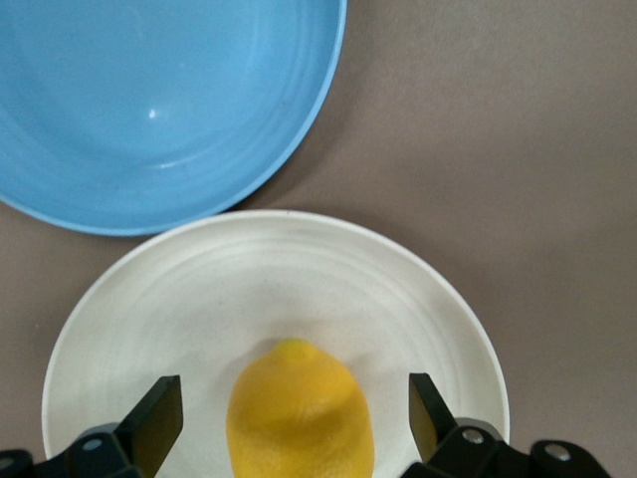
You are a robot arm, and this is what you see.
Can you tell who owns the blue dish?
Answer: No, I can't tell who owns it from a photo.
how far is the lemon at column 299, row 413 from the beige plate at column 269, row 268 in real life
Measure in inches.
Answer: 2.7
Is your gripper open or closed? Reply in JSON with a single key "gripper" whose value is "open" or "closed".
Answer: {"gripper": "open"}
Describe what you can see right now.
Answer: I see a lemon on a white plate between my two black gripper fingers, with part of a blue dish at the upper left, all on a brownish-grey surface.
